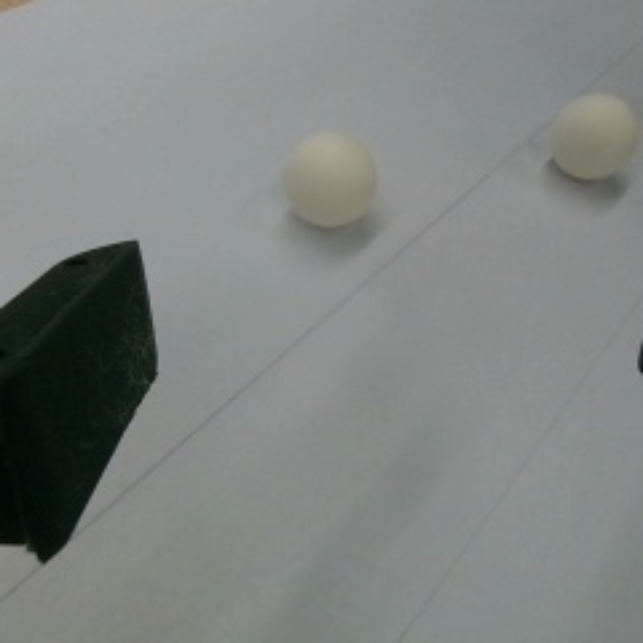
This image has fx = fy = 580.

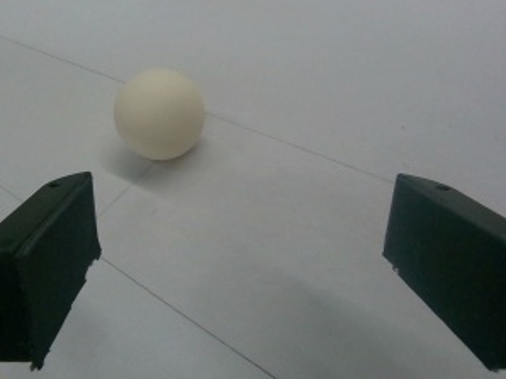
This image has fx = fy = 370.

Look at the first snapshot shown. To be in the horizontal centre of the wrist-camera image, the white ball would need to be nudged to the left.
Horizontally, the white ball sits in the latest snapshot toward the left.
